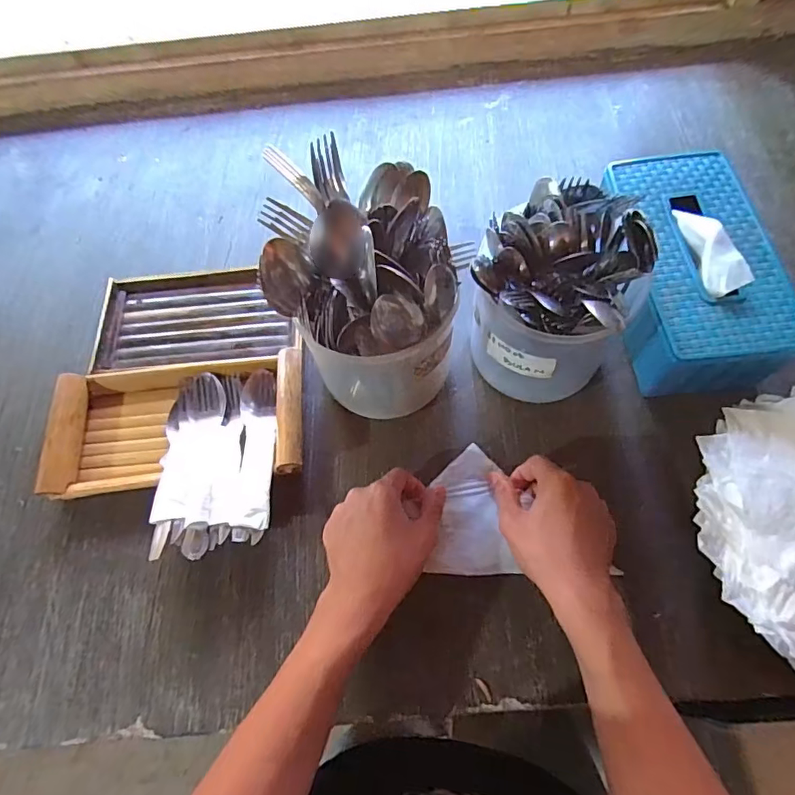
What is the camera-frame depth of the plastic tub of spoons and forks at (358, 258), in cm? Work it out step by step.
Edge pixels: (333, 134), (333, 397)
True size parallel to the image plane ≈ 23.5 cm
Size in pixels = 397 − 134 = 263 px
Focal length ≈ 510 px
Distance from the camera = focal length × true size / size in pixels = 510 × 23.5 / 263 = 45.6 cm
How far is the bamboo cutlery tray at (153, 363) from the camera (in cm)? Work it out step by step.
Edge pixels: (54, 384), (303, 384)
True size parallel to the image plane ≈ 26.0 cm
Size in pixels = 303 − 54 = 249 px
Distance from the camera = focal length × true size / size in pixels = 510 × 26.0 / 249 = 53.3 cm
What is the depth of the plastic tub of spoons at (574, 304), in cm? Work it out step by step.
Edge pixels: (549, 177), (549, 403)
True size parallel to the image plane ≈ 20.5 cm
Size in pixels = 403 − 177 = 226 px
Distance from the camera = focal length × true size / size in pixels = 510 × 20.5 / 226 = 46.3 cm
